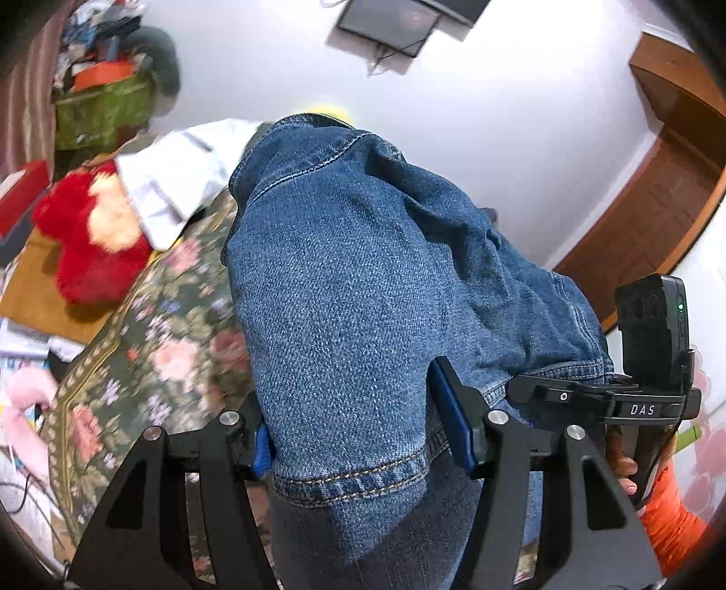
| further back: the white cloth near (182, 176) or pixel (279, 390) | the white cloth near (182, 176) |
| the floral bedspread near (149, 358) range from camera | 22.6 centimetres |
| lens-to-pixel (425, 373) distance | 10.1 centimetres |
